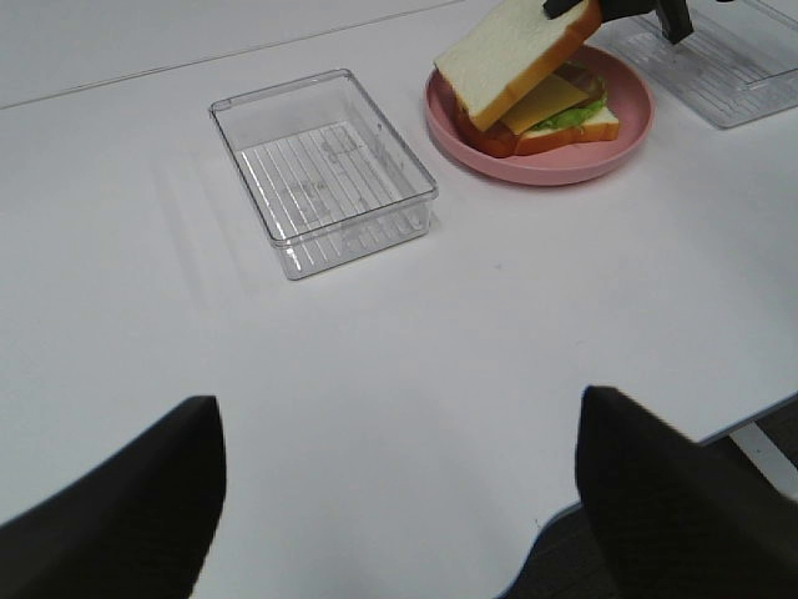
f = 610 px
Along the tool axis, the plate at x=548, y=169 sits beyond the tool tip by 40.8 cm.
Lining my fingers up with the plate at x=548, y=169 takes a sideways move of 13.2 cm to the right.
